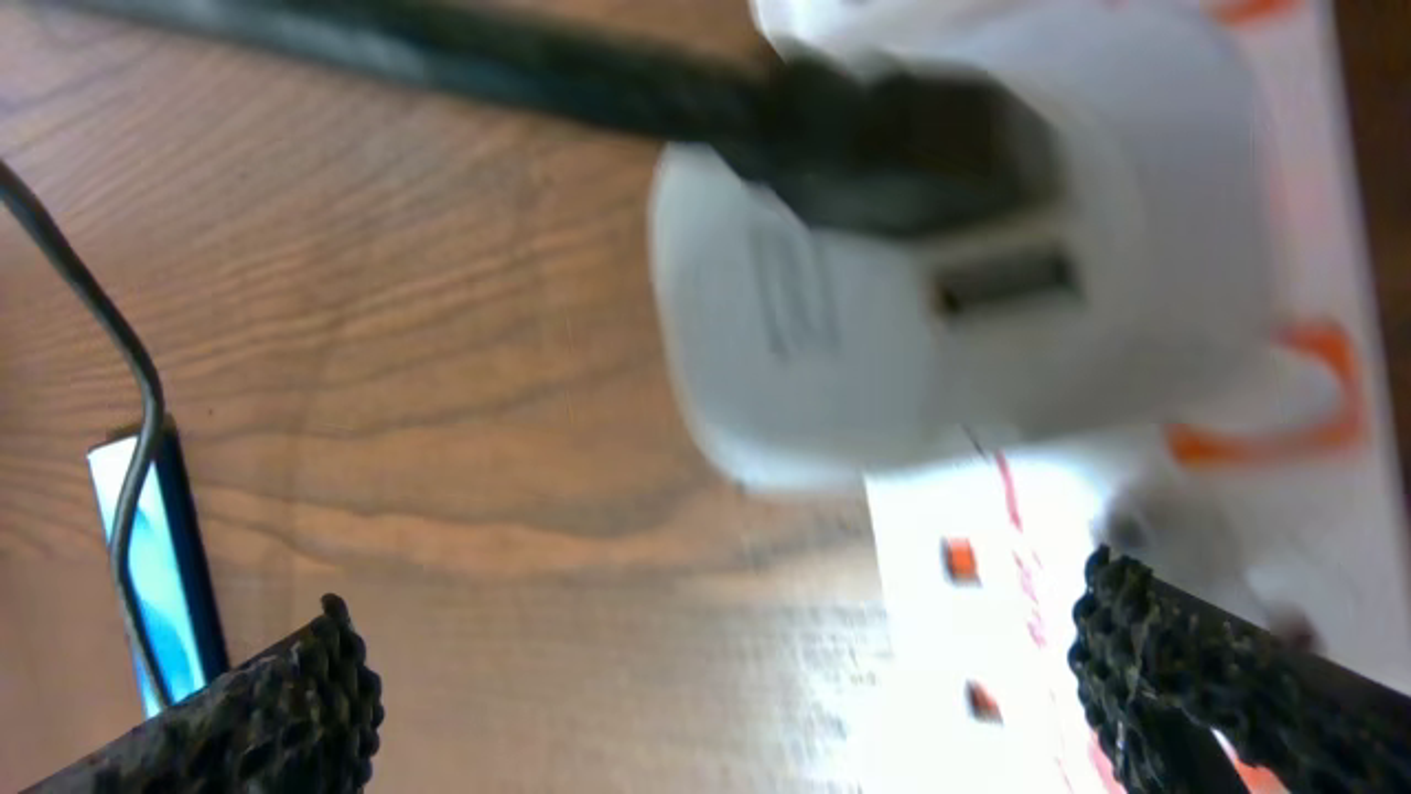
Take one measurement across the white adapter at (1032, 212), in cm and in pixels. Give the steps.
Physical size ~ 6.5 cm
Edge pixels: (657, 294), (1260, 164)
Size in pixels = sqrt((1260 - 657)**2 + (294 - 164)**2) = 617 px
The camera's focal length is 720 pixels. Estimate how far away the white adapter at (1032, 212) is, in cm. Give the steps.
Distance from the camera = focal length * physical size / size in pixels = 720 * 6.5 / 617 = 7.6 cm
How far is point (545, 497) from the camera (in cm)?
18.9
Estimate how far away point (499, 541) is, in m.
0.200
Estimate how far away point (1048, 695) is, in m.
0.105
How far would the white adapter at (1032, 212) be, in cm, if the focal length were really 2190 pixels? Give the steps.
Distance from the camera = focal length * physical size / size in pixels = 2190 * 6.5 / 617 = 23.1 cm
